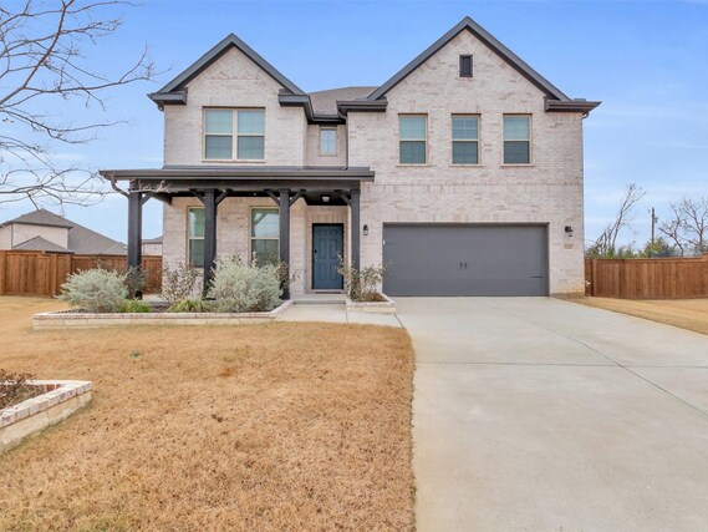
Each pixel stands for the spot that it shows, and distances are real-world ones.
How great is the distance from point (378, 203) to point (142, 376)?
941 centimetres

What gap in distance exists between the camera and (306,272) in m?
13.3

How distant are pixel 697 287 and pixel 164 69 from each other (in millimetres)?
18683

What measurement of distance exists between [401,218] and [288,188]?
3.82 metres

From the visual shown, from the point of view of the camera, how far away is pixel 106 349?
19.4ft

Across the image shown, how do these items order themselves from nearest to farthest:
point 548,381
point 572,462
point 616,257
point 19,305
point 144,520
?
point 144,520, point 572,462, point 548,381, point 19,305, point 616,257

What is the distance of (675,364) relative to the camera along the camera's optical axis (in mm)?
5294

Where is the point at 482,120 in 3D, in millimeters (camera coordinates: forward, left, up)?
(13044, -4155, 4717)

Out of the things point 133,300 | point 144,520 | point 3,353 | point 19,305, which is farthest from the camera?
point 19,305

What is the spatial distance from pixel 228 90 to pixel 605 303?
13.3 m

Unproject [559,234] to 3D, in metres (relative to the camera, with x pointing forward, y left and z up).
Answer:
(12.91, -6.59, 1.00)

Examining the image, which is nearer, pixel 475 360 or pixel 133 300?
pixel 475 360

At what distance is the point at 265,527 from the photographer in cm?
205

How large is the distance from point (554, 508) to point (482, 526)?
0.50 metres

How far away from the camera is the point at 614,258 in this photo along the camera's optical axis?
15.6m

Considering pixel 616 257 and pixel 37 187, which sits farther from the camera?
pixel 616 257

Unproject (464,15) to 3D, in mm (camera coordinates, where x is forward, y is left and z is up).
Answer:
(13025, -3584, 8087)

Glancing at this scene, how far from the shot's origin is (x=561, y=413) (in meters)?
3.74

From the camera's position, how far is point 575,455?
2.96m

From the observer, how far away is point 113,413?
3.59m

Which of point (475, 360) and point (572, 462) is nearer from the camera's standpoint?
point (572, 462)

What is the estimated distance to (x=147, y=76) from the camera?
12.1 ft

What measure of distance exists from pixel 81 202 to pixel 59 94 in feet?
3.35
